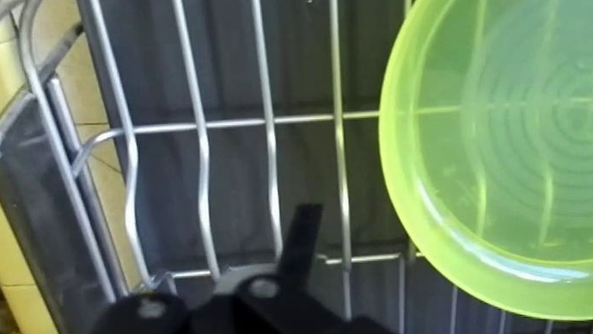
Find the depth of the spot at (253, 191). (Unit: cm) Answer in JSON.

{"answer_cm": 32.7}

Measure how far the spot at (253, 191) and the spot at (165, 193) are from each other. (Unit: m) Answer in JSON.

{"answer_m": 0.043}

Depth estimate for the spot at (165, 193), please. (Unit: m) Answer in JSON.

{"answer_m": 0.325}

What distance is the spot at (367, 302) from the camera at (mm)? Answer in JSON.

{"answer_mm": 366}

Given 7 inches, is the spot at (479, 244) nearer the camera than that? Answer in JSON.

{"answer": false}

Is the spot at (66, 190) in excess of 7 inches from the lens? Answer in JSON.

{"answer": true}

